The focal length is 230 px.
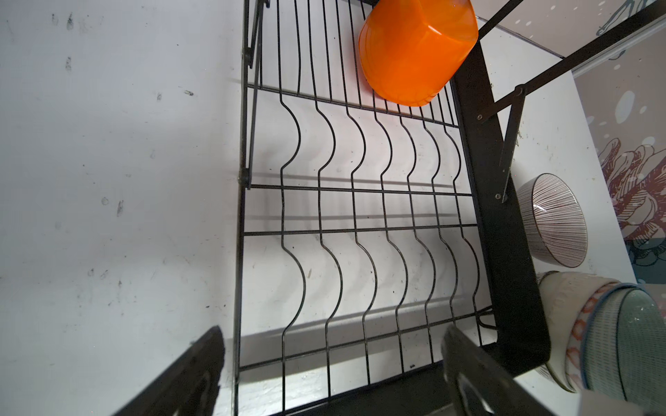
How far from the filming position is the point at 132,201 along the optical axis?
0.182 meters

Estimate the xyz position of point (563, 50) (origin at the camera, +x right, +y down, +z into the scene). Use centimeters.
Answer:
(57.8, -35.5, 58.2)

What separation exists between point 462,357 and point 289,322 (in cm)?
15.3

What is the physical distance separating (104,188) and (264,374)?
0.182 m

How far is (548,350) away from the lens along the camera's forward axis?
0.227 metres

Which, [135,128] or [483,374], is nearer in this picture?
[483,374]

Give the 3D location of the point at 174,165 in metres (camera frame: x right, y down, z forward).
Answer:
(-0.134, -0.030, 0.198)

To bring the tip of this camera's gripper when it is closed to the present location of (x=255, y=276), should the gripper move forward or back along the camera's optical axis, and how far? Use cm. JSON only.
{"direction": "forward", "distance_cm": 10.6}

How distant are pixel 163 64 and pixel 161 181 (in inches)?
4.12

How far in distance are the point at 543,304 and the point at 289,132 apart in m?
0.309

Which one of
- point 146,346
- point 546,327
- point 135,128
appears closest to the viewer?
point 146,346

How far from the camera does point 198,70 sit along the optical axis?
0.224m

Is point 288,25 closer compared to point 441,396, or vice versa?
point 441,396

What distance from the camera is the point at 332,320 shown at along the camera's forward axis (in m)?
0.211

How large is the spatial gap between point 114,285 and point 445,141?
36.3cm

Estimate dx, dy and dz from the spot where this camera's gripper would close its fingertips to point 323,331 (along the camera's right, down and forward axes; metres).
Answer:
(-0.007, 0.056, 0.113)

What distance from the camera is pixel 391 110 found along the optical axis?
0.289m

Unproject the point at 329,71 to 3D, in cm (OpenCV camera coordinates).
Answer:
(-0.3, -13.9, 26.6)

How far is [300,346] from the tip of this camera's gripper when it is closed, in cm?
12.6

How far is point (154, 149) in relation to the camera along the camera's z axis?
7.70 inches

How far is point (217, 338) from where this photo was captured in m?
0.089

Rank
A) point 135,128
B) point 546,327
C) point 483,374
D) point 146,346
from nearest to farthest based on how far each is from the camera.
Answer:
point 483,374 → point 146,346 → point 135,128 → point 546,327

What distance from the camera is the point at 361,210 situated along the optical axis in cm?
24.0

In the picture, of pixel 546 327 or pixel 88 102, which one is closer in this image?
pixel 88 102

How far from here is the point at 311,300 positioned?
20.9 cm

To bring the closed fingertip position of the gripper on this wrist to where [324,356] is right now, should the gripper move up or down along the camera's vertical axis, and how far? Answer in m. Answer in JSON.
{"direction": "down", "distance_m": 0.074}

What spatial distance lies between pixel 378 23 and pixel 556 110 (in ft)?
1.630
